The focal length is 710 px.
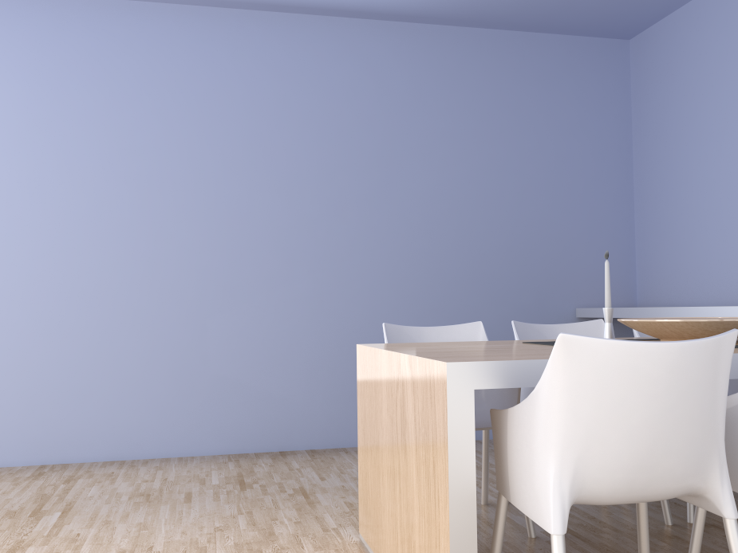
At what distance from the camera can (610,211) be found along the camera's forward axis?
191 inches

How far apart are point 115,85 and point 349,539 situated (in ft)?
9.71

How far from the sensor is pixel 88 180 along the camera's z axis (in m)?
4.08

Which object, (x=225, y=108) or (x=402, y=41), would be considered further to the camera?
(x=402, y=41)

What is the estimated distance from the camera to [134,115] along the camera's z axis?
4.16m

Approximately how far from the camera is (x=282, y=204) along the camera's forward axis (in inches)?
171

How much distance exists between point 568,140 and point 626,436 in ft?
11.9

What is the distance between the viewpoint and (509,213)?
467 centimetres

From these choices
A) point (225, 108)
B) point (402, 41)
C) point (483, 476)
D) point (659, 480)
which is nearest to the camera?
point (659, 480)

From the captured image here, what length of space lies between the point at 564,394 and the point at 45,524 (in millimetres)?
2289

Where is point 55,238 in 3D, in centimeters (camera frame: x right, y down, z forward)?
(-179, -22, 402)

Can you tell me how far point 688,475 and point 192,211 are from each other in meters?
3.28

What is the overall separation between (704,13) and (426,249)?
7.05ft

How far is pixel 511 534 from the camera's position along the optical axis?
264 cm

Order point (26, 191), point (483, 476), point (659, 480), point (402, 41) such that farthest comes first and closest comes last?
1. point (402, 41)
2. point (26, 191)
3. point (483, 476)
4. point (659, 480)

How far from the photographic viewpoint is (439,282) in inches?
179

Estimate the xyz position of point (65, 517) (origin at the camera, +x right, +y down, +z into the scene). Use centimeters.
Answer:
(-126, 100, 292)

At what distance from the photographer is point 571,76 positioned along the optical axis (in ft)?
15.8

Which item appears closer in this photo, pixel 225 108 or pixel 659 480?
pixel 659 480

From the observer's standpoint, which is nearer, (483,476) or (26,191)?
(483,476)

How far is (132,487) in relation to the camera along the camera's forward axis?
3415 mm

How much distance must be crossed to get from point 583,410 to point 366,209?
10.1 feet

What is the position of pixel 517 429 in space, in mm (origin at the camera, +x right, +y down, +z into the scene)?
(349, 361, 1665)
